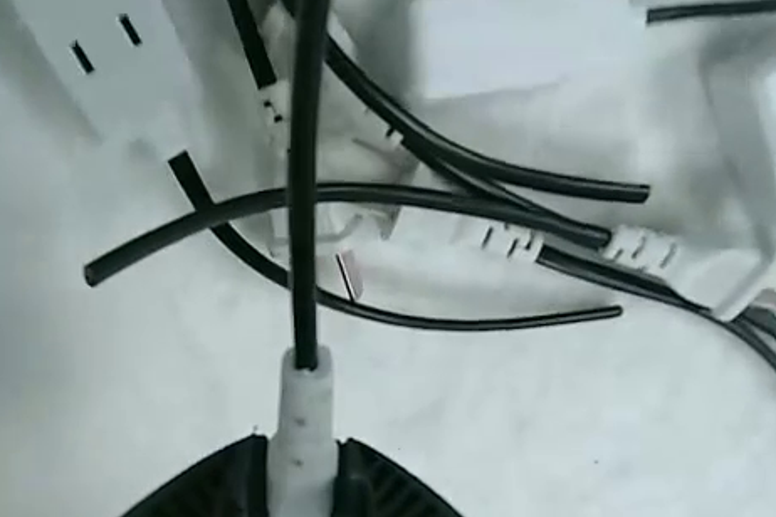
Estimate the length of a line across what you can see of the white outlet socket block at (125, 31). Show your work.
Actual size ≈ 2.7 cm
Edge pixels: (56, 77), (163, 7)
Size in the image = √((163 − 56)² + (77 − 7)²) = 128 px
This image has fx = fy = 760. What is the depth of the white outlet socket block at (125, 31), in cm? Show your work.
Distance = focal length × actual size / size in the image = 760 × 2.7 / 128 = 16.0 cm
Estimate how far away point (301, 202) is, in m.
0.12
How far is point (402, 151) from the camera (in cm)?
18.4
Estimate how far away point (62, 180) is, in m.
0.18
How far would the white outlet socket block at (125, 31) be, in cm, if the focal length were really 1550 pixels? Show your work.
Distance = focal length × actual size / size in the image = 1550 × 2.7 / 128 = 32.7 cm
